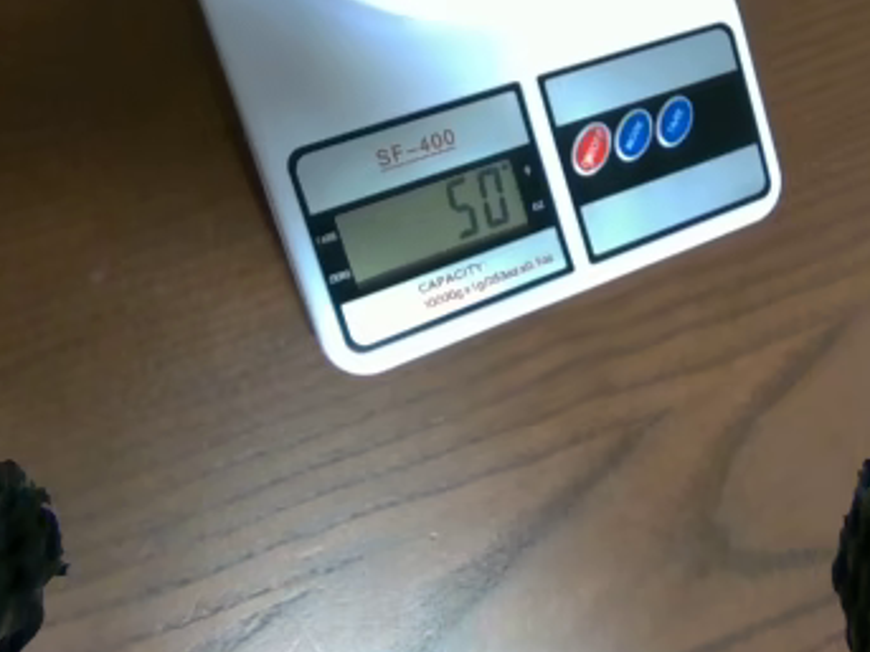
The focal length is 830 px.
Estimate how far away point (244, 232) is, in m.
0.224
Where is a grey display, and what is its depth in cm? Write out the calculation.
Location: (455, 211)
Endpoints: (344, 251), (518, 193)
Apparent span = sqrt((518 - 344)^2 + (251 - 193)^2) = 183 px
Actual span ≈ 5.0 cm
Distance = focal length * actual span / apparent span = 830 * 5.0 / 183 = 22.7 cm
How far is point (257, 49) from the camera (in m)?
0.207
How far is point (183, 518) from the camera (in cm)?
21.3
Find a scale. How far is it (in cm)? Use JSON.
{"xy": [493, 79], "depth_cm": 22.5}
